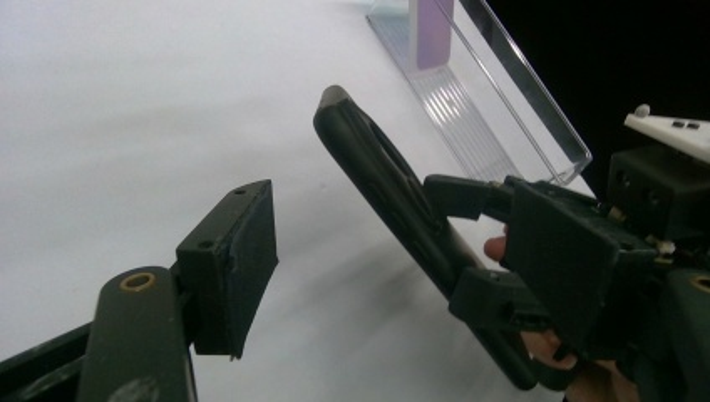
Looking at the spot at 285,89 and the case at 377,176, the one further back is the spot at 285,89.
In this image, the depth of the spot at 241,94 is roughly 10.0in.
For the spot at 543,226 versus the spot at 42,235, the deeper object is the spot at 42,235.
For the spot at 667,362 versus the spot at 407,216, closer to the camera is the spot at 667,362.
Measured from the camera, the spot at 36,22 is 7.9in away.
